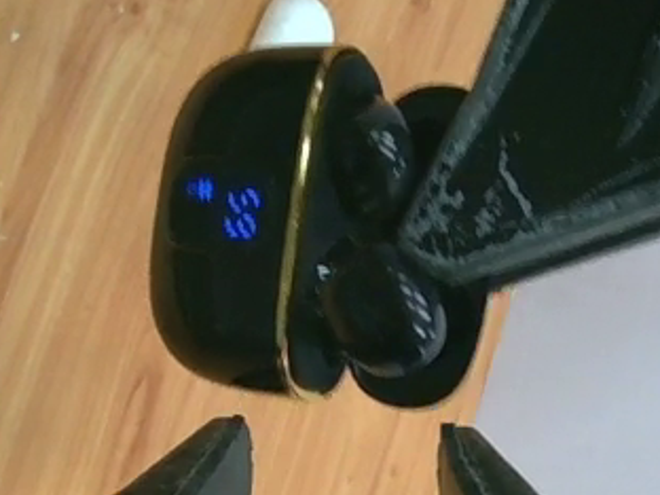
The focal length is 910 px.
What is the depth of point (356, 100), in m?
0.133
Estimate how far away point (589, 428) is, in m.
0.670
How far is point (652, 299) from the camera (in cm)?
67.7
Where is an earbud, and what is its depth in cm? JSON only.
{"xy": [381, 301], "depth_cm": 13.9}
